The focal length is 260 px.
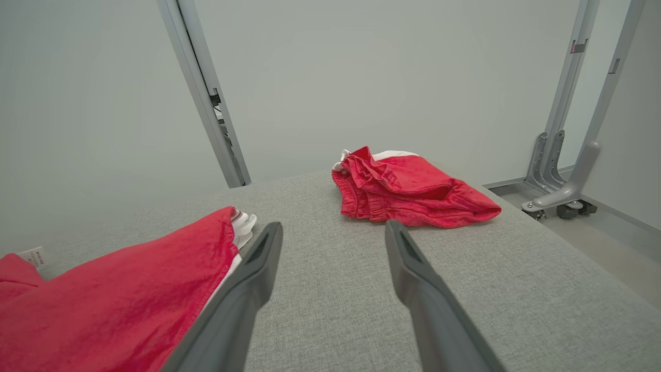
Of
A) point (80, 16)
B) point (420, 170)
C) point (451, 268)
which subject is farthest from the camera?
point (80, 16)

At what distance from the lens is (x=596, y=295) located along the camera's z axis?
0.574 ft

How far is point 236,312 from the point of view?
66 millimetres

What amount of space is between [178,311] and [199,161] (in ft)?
1.770

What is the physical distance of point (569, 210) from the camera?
78.4 cm

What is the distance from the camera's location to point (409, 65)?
2.184 feet

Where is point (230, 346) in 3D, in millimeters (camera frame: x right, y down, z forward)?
(-23, 38, 59)

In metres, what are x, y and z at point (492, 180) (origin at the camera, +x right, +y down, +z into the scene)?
(0.575, -0.018, 0.888)

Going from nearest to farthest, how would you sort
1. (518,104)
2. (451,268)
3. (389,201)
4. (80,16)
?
(451,268), (389,201), (80,16), (518,104)

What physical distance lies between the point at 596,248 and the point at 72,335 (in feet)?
3.514

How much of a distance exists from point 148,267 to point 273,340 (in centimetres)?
12.0

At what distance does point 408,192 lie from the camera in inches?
10.56

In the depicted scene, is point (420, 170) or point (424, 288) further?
point (420, 170)

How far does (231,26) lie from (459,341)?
0.680m

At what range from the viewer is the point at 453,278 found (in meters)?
0.214

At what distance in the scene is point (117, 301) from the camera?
7.29 inches

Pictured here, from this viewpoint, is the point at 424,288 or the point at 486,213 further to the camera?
the point at 486,213

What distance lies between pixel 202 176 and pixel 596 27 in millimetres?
1196

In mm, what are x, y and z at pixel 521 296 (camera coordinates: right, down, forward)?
(145, 84, 187)

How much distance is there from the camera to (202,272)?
21.6 cm

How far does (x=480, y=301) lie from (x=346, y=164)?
8.05 inches

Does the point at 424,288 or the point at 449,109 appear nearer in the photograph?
the point at 424,288

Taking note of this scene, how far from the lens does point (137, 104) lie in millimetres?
581
